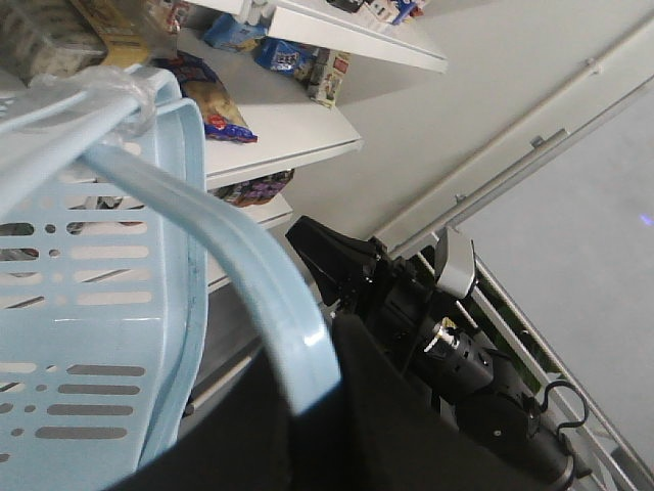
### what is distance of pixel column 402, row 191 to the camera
About 149.4 centimeters

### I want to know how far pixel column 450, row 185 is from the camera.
About 142.4 centimeters

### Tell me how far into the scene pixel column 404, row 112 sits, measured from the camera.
About 142.8 centimeters

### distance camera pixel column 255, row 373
About 8.6 centimeters

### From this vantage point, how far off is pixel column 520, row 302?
About 113.2 centimeters

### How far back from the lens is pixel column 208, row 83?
About 89.6 centimeters

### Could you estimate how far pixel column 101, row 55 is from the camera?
About 61.2 centimeters

